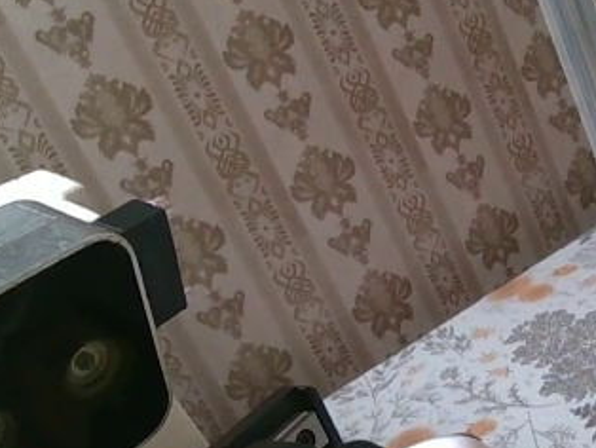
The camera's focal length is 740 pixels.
**The surface at x=410, y=336 is how far from the camera?**
760 mm.

**How far from the camera would you say the surface at x=333, y=342 is?**
738 mm.

**What's the range from the camera to the surface at x=274, y=363?**
723 mm.

**What distance separates the surface at x=545, y=405 from the camera?**
477 mm.

**What distance is the surface at x=278, y=84 from the camera at?**
703 mm.

**How far into the scene is the surface at x=224, y=291, counting from the camera?**
705 mm.

**Estimate the camera's range to the surface at x=465, y=188.**
765 mm.

